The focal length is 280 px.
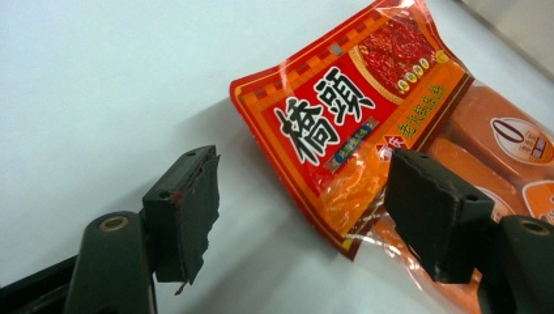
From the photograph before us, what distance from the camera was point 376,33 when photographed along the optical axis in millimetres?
181

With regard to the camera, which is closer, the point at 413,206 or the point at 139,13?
the point at 413,206

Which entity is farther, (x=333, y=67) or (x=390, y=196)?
(x=333, y=67)

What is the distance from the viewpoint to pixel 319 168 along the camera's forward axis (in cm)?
13.0

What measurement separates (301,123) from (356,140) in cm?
3.0

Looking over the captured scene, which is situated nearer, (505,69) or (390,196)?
(390,196)

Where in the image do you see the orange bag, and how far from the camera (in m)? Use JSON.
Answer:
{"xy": [503, 145], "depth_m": 0.157}

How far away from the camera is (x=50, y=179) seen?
0.362 feet

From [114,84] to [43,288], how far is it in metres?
0.11

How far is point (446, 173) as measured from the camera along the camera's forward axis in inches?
3.13

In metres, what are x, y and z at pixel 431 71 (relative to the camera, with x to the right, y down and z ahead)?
(0.102, -0.057, 0.186)

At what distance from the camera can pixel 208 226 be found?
0.09 metres

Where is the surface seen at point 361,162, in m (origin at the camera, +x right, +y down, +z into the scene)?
(0.041, 0.003, 0.137)

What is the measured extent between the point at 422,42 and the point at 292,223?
0.523ft

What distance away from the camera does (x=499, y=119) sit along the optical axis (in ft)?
0.55

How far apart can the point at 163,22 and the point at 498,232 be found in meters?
0.18

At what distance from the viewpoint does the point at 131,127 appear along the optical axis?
0.13 meters

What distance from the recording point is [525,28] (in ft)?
0.81
